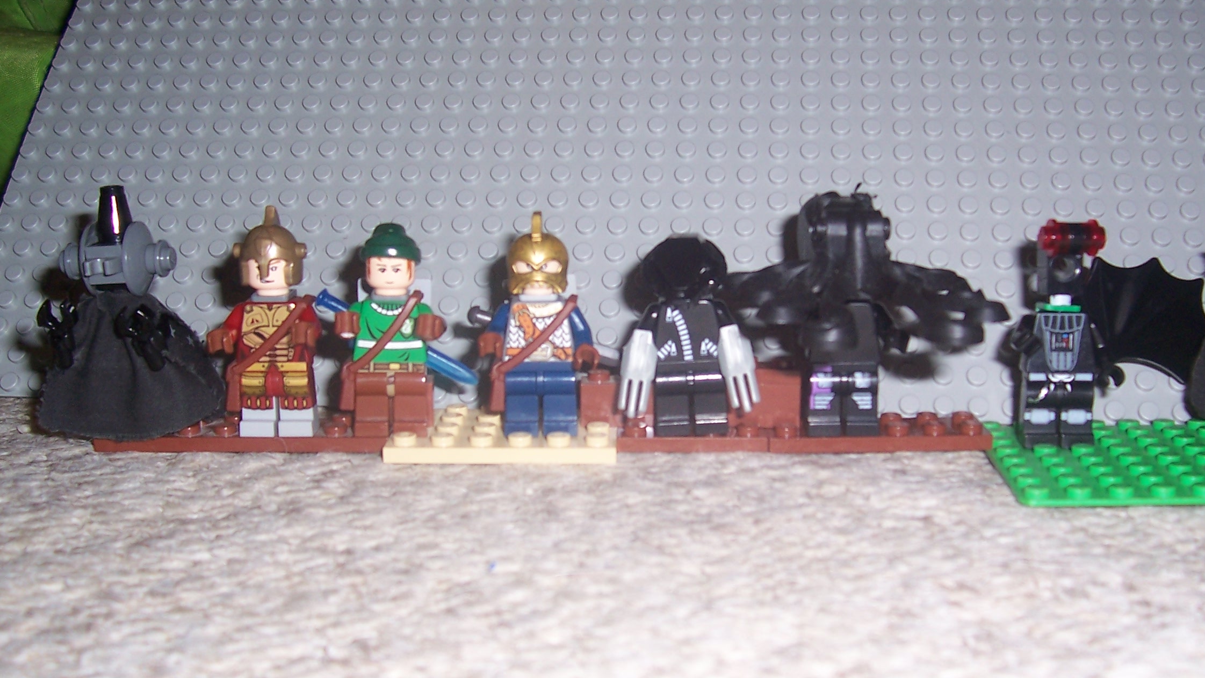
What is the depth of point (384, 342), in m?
0.28
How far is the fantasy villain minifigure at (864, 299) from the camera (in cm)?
28.6
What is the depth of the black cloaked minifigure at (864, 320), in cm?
28.6
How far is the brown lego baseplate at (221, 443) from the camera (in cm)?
29.2
